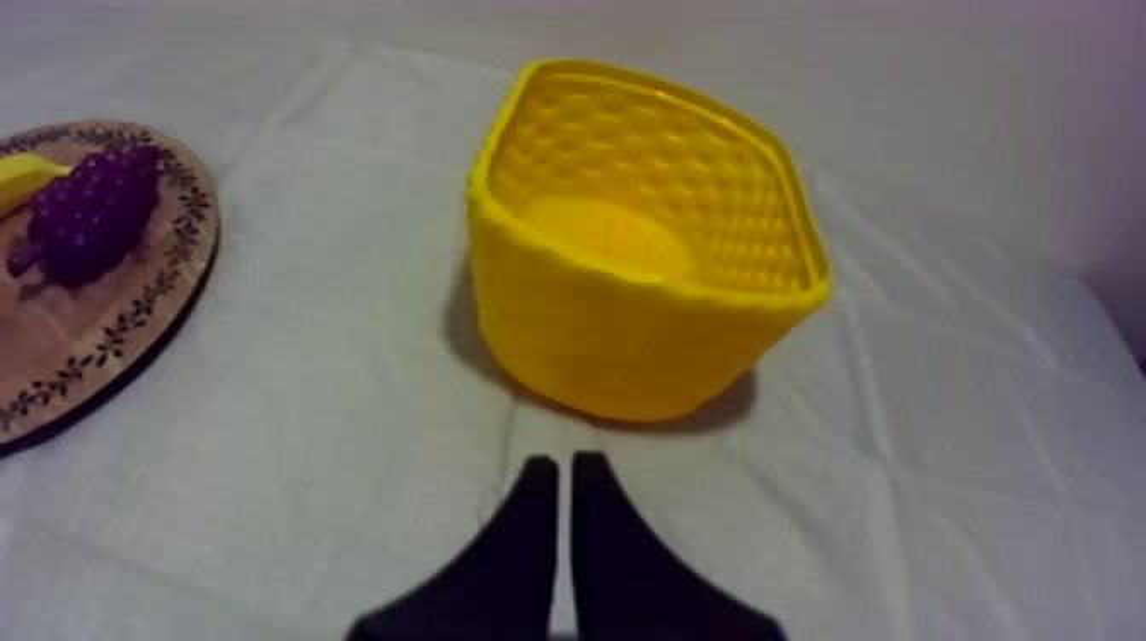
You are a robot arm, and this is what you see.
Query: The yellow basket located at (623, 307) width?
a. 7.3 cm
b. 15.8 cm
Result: b. 15.8 cm
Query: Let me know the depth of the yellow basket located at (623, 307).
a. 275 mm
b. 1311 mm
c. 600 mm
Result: a. 275 mm
